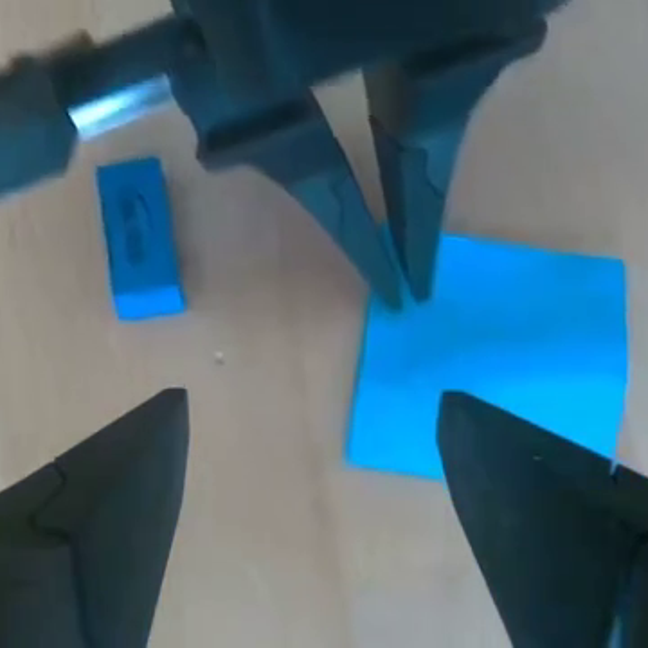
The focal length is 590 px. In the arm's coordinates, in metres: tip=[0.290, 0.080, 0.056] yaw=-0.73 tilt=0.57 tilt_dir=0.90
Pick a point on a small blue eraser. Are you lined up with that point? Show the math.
Small blue eraser: at (137, 234)
Going straight down, the gripper lands at: (312, 432)
Error right in the picture: about -0.053 m
Error up in the picture: about 0.059 m
Picture right, in the arm's axes = (cos(yaw), sin(yaw)) = (cos(-0.73), sin(-0.73)) = (0.745, -0.667)
Picture up, in the arm's axes = (-sin(yaw), cos(yaw)) = (0.667, 0.745)
Move = error right * picture right + error up * picture up = -0.053 * (0.745, -0.667) + 0.059 * (0.667, 0.745) = (0.000, 0.079) m
New position = tip + move = (0.290, 0.080) + (0.000, 0.079) = (0.290, 0.159) m
Length of the move = sqrt(0.000^2 + 0.079^2) = 0.079 m
Lined up (within 0.02 m)? 0.079 >= 0.02, so no
